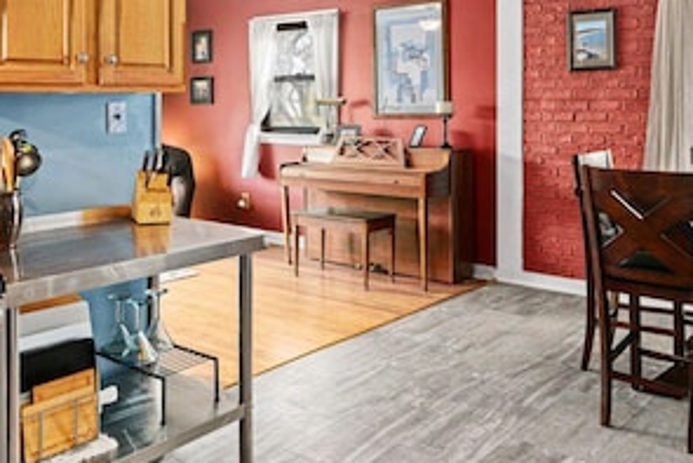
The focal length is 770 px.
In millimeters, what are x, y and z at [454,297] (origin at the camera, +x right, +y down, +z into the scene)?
(726, 429, 5260)

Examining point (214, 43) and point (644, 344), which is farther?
point (214, 43)

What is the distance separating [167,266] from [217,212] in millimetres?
5367

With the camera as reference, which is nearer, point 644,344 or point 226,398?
point 226,398

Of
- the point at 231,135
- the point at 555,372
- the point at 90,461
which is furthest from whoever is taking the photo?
the point at 231,135

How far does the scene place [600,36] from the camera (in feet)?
16.5

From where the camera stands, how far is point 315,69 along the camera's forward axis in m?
6.54

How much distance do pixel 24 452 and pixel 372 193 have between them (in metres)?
3.84

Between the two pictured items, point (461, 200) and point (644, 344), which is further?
point (461, 200)

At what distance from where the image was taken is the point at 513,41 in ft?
17.7

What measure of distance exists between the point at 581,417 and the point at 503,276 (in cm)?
247

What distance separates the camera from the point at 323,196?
20.4 feet

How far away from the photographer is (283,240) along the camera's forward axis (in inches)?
274

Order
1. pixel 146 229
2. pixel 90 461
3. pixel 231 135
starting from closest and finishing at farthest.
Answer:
pixel 90 461 < pixel 146 229 < pixel 231 135

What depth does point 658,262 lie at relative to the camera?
3157mm

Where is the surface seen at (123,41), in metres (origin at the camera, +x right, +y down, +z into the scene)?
(-0.74, -0.64, 2.50)

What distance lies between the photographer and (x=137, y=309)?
2.80 meters

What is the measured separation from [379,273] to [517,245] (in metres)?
1.05

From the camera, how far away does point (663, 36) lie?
15.4 ft

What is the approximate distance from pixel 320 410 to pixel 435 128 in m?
3.13

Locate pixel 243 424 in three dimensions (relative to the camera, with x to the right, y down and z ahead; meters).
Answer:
(-0.35, 0.64, 2.65)

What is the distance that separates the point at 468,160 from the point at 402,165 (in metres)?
0.50

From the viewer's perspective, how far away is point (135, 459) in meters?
2.29
